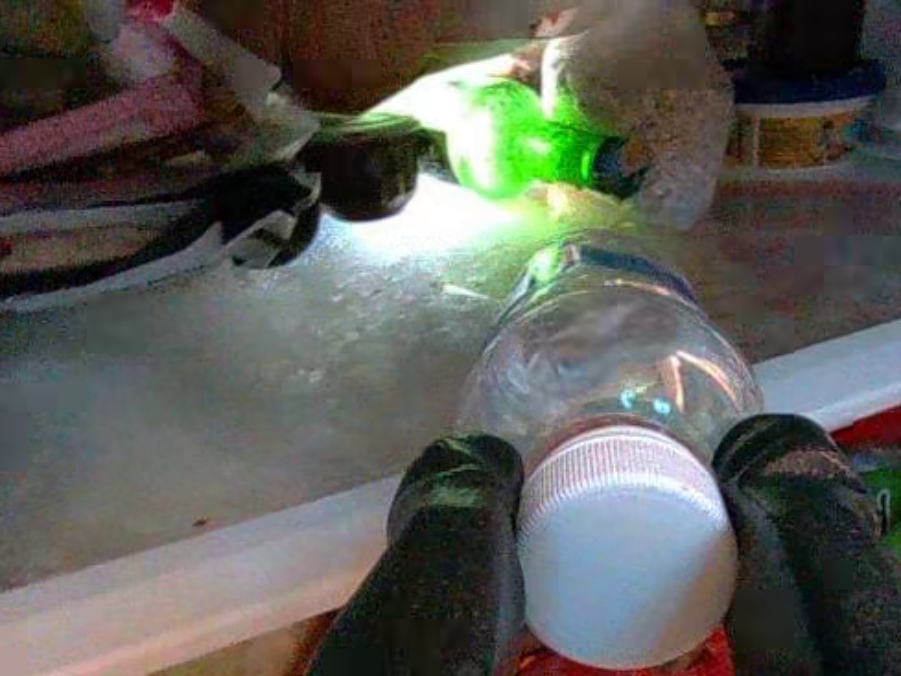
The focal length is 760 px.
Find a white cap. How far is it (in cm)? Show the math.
Pixel: (625, 544)
Edges: (628, 426), (628, 667)
Size in the image = 667 − 426 = 241 px
True size ≈ 3.0 cm
Distance = focal length × true size ÷ size in the image = 760 × 3.0 ÷ 241 = 9.5 cm
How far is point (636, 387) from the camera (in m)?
0.114
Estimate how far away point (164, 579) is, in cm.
17.8
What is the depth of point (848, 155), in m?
0.471
